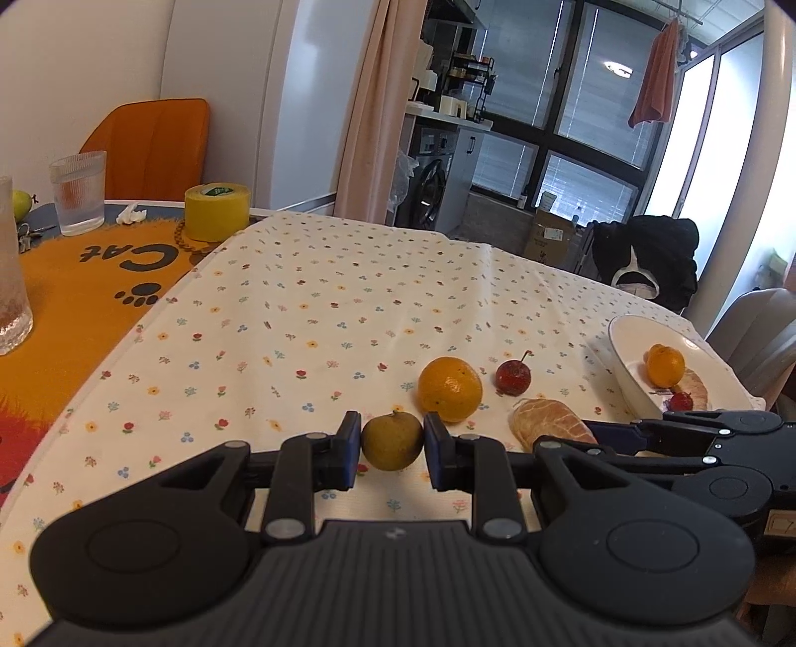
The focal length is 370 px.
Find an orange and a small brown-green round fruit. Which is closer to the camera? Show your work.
Orange: pixel (448, 385), depth ≈ 21.2 cm
Small brown-green round fruit: pixel (391, 439), depth ≈ 13.0 cm
Compare the depths: 13.0 < 21.2
Answer: small brown-green round fruit
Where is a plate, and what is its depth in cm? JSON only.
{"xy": [631, 333], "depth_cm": 32.8}
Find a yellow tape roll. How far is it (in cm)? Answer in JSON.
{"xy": [217, 210], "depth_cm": 35.8}
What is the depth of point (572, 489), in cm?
6.8
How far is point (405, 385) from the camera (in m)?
0.244
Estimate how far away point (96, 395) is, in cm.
16.8
